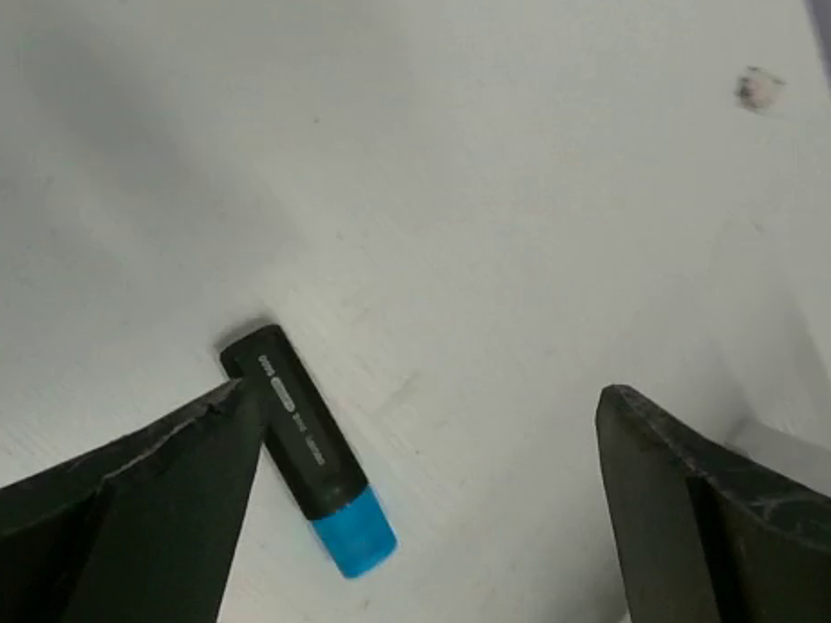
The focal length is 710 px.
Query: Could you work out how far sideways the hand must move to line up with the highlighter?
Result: 4.6 cm to the left
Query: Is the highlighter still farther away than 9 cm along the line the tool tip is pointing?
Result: no
